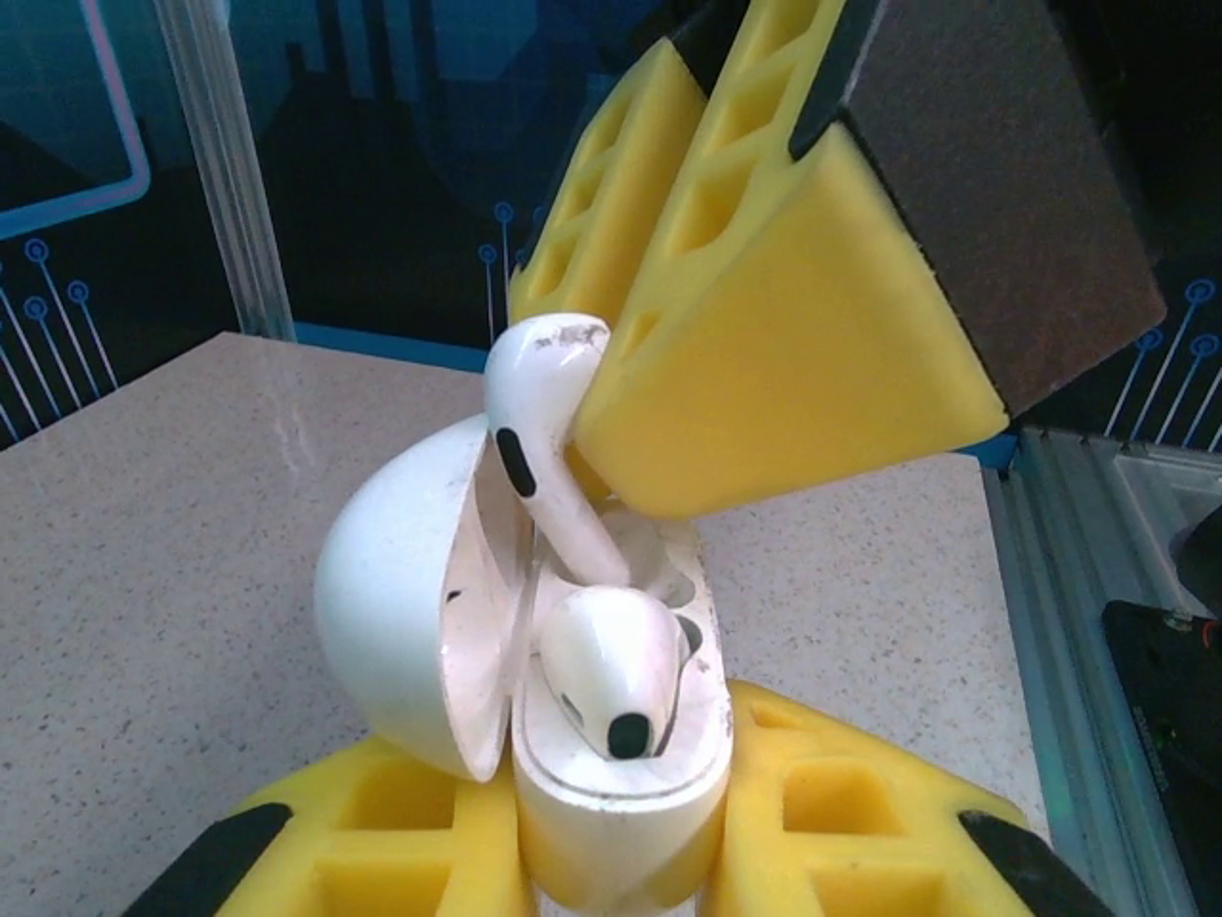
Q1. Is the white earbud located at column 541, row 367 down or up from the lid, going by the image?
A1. up

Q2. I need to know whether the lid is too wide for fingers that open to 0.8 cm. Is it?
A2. Yes

